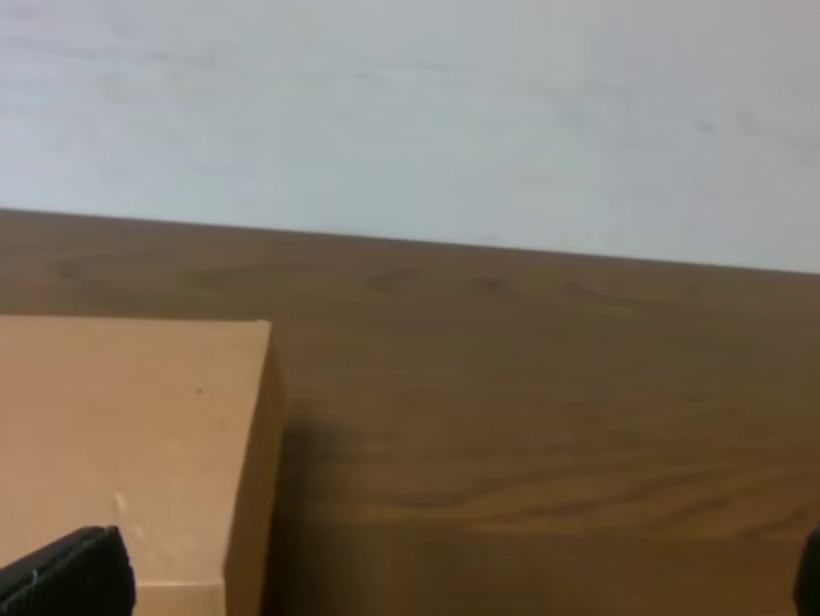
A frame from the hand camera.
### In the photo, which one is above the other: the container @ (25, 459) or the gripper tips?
The container @ (25, 459) appears above the gripper tips in the photo.

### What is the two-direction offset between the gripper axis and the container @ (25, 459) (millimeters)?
You'd move 123 mm left and 42 mm down.

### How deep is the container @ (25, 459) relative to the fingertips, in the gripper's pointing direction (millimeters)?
86 mm.

